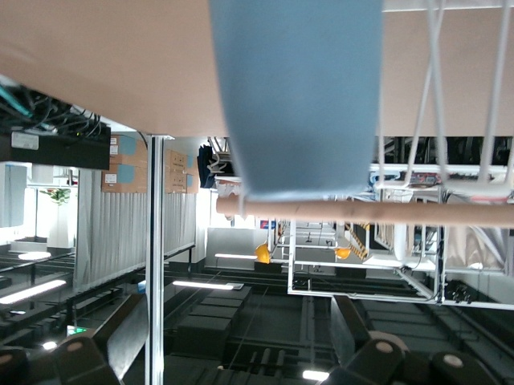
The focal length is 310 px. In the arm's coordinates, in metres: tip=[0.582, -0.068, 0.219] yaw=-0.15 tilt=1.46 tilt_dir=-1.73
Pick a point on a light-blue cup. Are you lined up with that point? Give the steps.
Light-blue cup: at (299, 62)
Where the gripper would land if lowered vertically: above the picture
Gap right in the picture ≈ 0.024 m
Gap up in the picture ≈ 0.029 m, ignoring height (the point only appears below the landing spot because of the viewpoint)
Picture right, in the arm's axes = (cos(yaw), sin(yaw)) = (cos(-0.15), sin(-0.15)) = (0.989, -0.149)
Picture up, in the arm's axes = (-sin(yaw), cos(yaw)) = (0.149, 0.989)
Move = gap right × picture right + gap up × picture up = 0.024 × (0.989, -0.149) + 0.029 × (0.149, 0.989) = (0.028, 0.025) m
Target = tip + move = (0.582, -0.068) + (0.028, 0.025) = (0.610, -0.043) m
Distance to move = √(0.028² + 0.025²) = 0.038 m
Lined up (within 0.02 m)? 0.038 ≥ 0.02, so no
